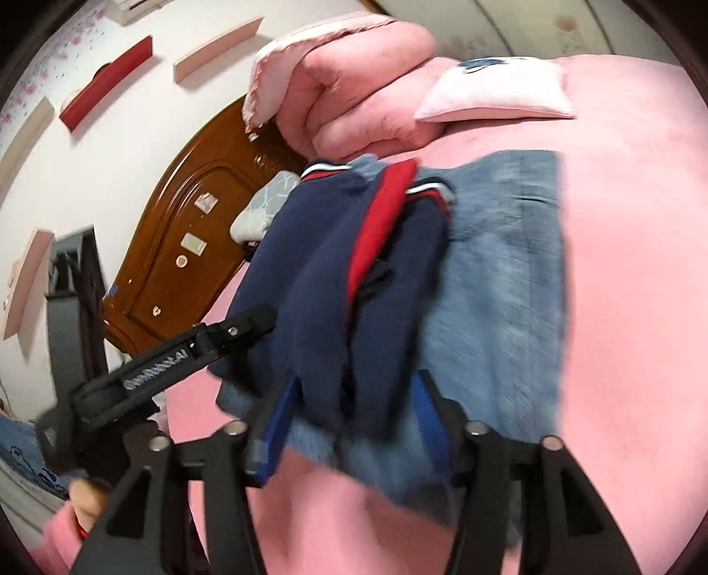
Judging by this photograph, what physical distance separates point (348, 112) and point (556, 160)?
0.765 metres

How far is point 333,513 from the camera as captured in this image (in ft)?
0.746

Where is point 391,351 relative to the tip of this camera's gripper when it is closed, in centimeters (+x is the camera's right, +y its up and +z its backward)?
(1.8, 1.1, -1.3)

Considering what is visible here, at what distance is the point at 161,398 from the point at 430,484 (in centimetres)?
100.4

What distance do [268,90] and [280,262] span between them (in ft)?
2.469

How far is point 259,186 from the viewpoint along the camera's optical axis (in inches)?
36.06

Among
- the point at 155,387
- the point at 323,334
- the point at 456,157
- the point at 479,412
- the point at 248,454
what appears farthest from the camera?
the point at 456,157

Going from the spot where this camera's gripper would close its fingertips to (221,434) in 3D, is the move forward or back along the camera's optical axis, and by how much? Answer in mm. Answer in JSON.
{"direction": "back", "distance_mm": 59}

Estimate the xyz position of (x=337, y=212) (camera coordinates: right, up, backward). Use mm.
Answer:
(-13, 69, -198)

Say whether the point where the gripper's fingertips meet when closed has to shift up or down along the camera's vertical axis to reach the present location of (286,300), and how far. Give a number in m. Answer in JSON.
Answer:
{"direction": "up", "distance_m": 0.038}

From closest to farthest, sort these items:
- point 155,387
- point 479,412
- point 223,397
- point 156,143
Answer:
point 155,387 → point 479,412 → point 223,397 → point 156,143

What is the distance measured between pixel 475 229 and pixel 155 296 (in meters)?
0.969

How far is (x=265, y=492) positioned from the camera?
0.969ft

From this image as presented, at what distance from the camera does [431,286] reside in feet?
0.591

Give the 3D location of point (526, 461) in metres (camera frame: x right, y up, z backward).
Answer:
(0.055, -0.050, -0.063)

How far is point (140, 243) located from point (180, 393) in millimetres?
527

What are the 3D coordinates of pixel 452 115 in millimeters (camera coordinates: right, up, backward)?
(239, 465, -521)

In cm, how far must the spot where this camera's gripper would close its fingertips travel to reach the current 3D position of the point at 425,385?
3.6

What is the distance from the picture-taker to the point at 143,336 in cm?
73.4

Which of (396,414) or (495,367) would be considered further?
(396,414)

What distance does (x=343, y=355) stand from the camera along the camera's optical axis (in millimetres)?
144

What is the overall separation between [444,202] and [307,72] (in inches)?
27.53

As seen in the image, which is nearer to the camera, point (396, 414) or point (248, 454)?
point (248, 454)

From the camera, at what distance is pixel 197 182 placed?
30.66 inches

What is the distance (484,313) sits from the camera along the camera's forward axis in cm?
14.6

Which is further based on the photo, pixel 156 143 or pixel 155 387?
pixel 156 143

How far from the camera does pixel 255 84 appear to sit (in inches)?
21.77
